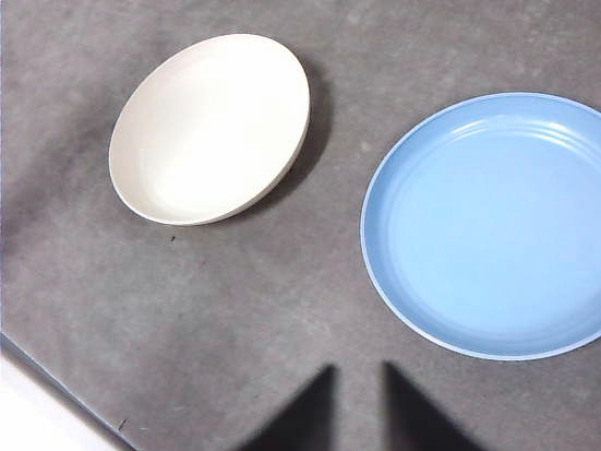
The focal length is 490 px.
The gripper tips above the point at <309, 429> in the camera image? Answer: yes
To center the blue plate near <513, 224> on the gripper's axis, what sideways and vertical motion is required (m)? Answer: right: 0.112m, down: 0.032m
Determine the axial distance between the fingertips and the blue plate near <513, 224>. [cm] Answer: around 23.6cm
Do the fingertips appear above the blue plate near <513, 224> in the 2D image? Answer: no
